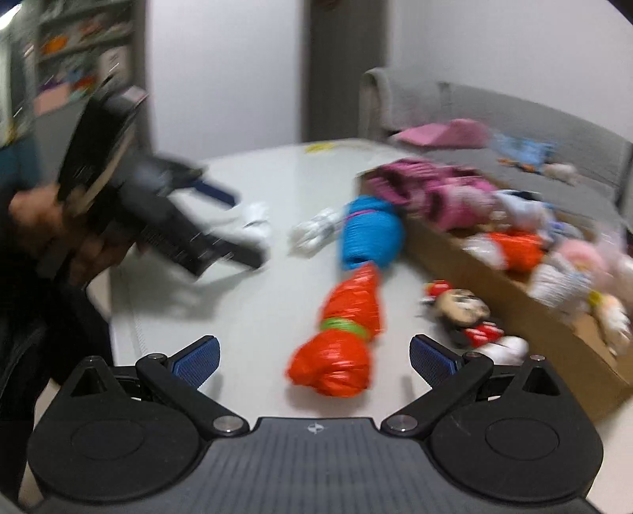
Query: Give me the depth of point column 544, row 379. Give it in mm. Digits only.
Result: 67
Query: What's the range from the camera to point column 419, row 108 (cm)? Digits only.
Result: 134.6
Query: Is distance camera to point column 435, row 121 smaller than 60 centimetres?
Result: No.
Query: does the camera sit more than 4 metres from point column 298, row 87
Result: No.
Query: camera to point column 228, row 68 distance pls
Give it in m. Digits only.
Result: 1.194
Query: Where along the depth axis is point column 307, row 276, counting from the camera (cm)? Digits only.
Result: 23.7
